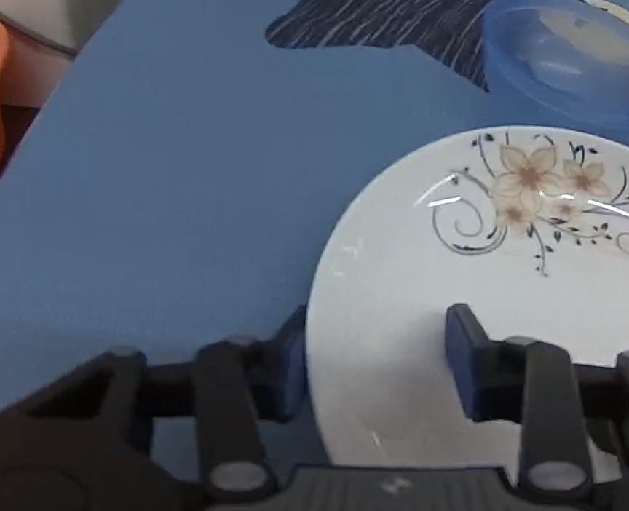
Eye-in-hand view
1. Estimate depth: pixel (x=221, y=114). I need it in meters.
Its depth is about 0.238 m.
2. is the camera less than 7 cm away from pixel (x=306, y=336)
no
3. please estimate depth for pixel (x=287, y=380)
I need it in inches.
Maybe 4.4 in.
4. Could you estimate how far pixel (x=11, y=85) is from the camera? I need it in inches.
I'd say 18.7 in.
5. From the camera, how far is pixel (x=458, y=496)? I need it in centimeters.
Somewhere near 5.9 cm.
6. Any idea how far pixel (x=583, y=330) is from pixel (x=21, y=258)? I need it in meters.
~0.205 m
